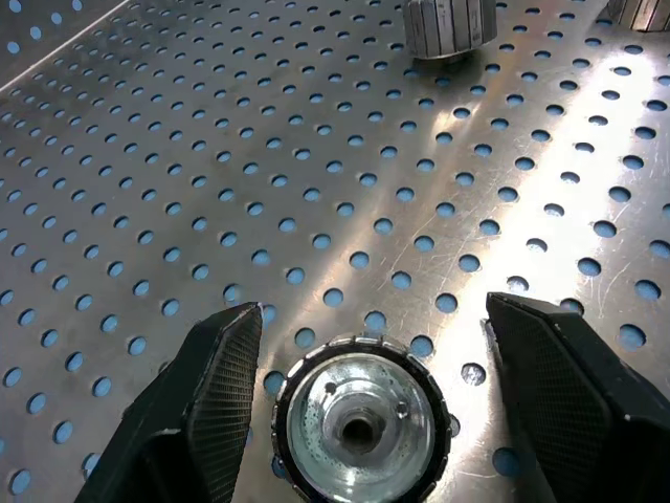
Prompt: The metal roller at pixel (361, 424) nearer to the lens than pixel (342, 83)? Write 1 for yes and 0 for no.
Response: 1

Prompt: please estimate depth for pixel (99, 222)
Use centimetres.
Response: ~16.5 centimetres

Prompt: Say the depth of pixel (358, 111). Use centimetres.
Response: ~17.3 centimetres

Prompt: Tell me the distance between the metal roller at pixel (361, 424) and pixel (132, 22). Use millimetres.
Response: ~286 millimetres

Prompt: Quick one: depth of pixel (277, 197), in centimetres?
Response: ~15.4 centimetres

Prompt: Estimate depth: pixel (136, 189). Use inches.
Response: ~6.8 inches

